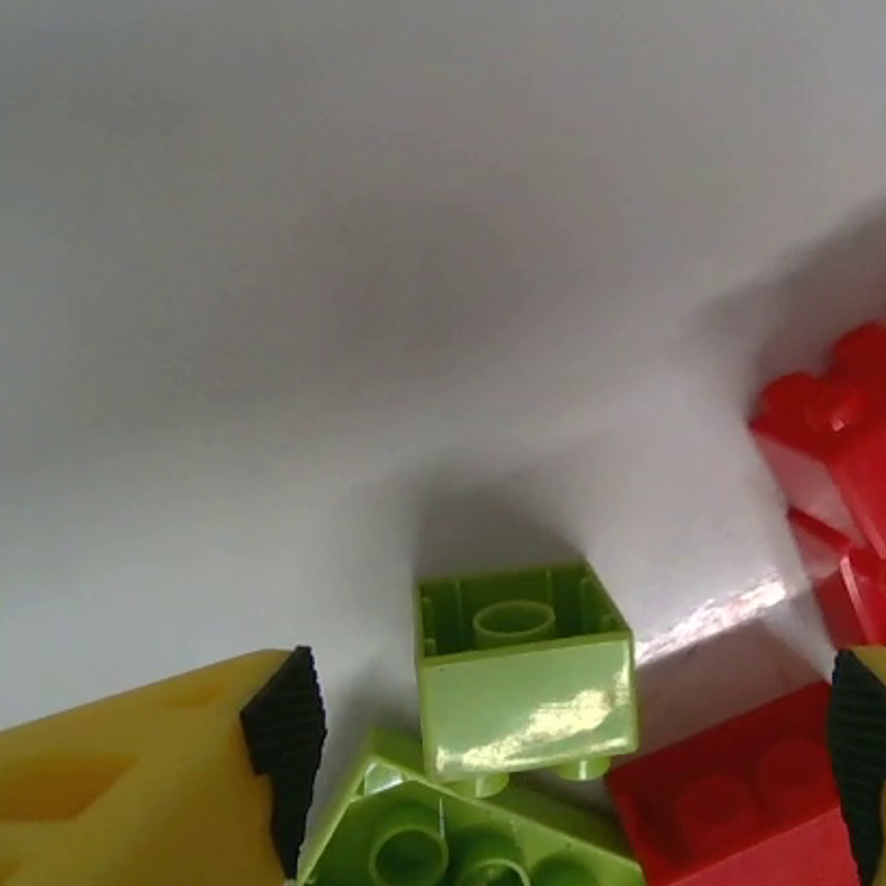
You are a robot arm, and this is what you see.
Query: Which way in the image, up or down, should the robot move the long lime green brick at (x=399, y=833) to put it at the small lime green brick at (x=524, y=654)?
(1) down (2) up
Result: 2
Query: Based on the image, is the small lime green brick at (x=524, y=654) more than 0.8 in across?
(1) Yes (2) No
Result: 1
